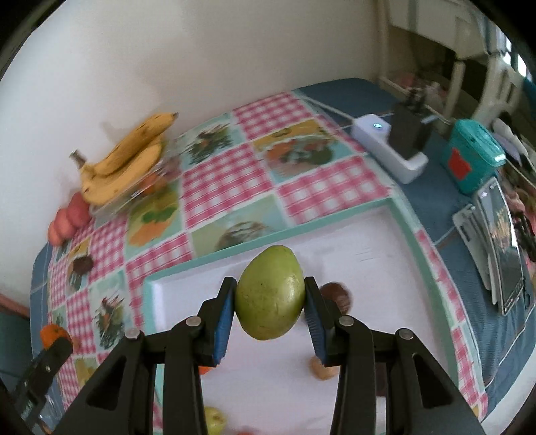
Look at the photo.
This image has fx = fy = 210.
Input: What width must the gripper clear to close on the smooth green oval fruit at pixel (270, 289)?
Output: ~3.6 centimetres
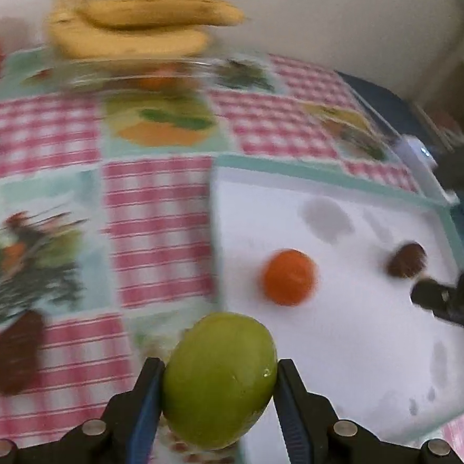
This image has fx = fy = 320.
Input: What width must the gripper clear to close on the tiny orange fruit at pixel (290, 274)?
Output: ~3.5 centimetres
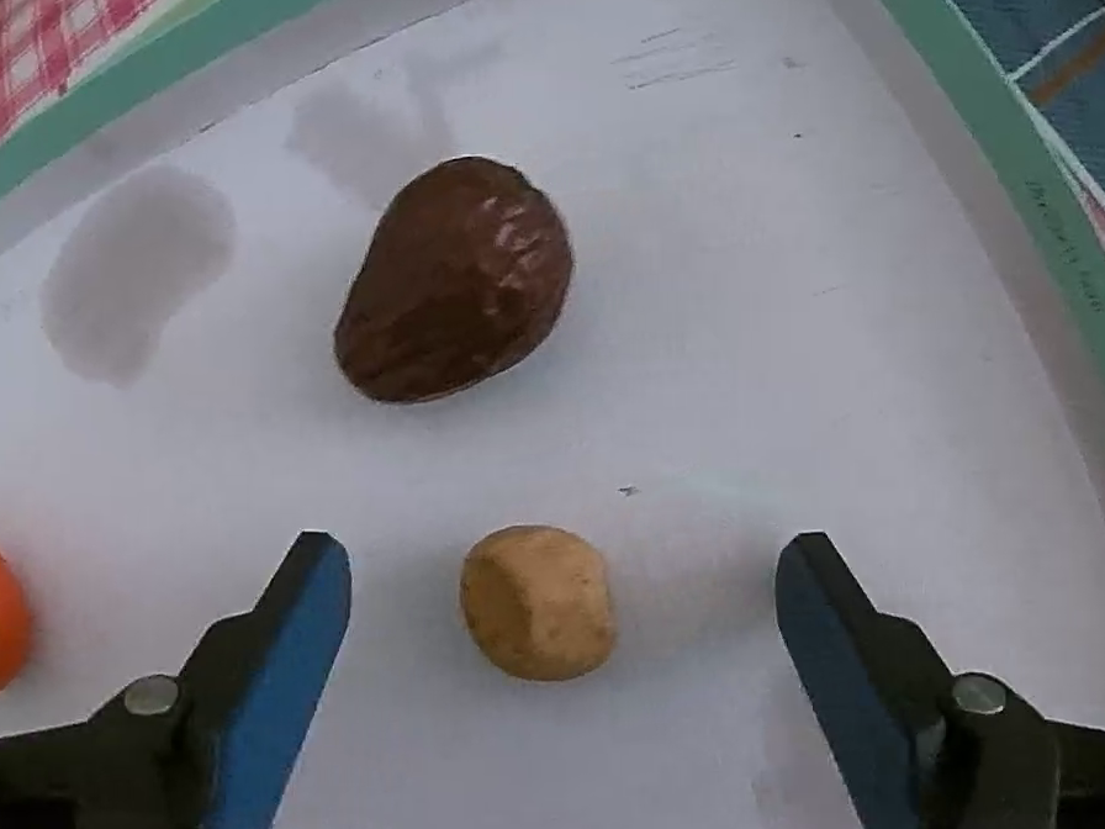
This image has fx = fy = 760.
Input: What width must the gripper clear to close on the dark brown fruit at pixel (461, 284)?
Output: ~3.3 centimetres
